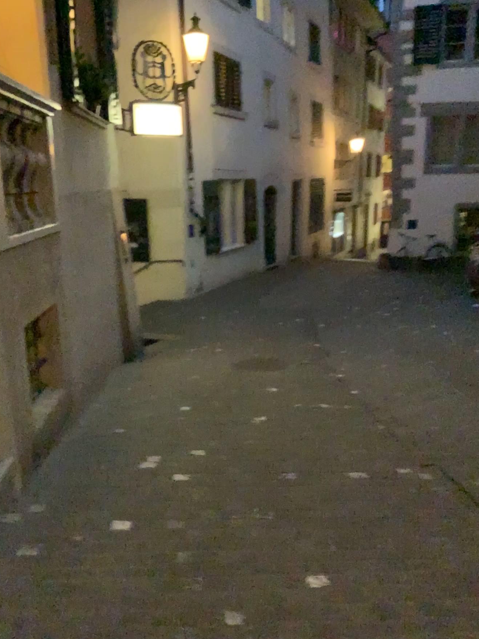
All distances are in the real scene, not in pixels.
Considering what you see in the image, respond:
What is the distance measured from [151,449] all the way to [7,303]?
1.49 m

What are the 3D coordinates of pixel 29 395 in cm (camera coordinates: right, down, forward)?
(-144, 52, 398)

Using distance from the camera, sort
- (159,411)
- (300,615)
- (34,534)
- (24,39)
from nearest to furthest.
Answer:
(300,615) < (34,534) < (24,39) < (159,411)

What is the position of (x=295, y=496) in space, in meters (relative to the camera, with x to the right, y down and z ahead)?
(0.32, 1.00, 3.29)

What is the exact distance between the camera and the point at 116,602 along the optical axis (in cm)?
230

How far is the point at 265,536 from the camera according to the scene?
2.82m

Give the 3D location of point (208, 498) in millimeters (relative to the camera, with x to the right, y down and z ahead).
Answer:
(-171, 997, 3230)

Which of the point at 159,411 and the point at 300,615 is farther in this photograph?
the point at 159,411

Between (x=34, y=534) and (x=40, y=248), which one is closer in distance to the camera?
(x=34, y=534)

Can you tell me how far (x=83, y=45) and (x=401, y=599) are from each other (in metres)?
4.48

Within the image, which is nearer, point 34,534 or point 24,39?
point 34,534

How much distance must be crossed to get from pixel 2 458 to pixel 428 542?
2.19 meters

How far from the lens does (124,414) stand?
4758mm

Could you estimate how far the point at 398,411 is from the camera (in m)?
4.88

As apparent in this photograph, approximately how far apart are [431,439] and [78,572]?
2765mm

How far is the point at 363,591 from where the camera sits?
2381mm

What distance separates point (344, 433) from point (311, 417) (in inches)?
16.6

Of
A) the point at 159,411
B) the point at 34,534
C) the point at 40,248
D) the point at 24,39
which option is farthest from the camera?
the point at 159,411

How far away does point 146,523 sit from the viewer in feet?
9.62

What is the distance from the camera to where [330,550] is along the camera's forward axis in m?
2.69

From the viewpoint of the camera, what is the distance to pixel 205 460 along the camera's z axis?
3.80 m

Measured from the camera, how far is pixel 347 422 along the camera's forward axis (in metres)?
4.62

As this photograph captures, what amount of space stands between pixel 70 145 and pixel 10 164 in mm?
1778
